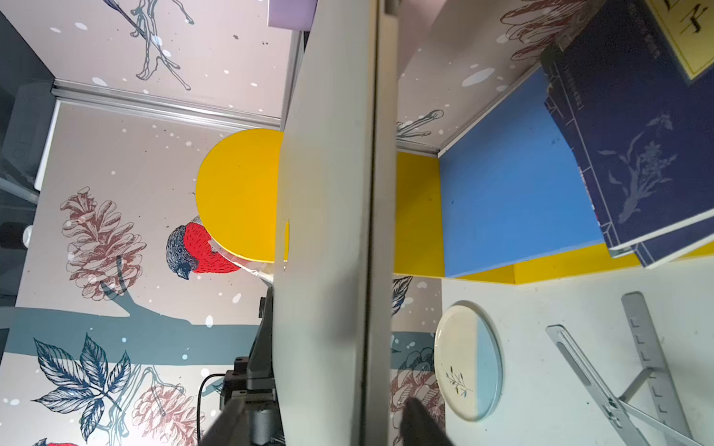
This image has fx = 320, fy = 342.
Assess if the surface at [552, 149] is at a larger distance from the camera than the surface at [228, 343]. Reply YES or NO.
NO.
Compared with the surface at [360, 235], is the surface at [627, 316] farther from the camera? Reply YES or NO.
YES.
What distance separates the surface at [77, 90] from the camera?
About 66.2 centimeters.
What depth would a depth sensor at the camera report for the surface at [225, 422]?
About 7.9 centimeters.
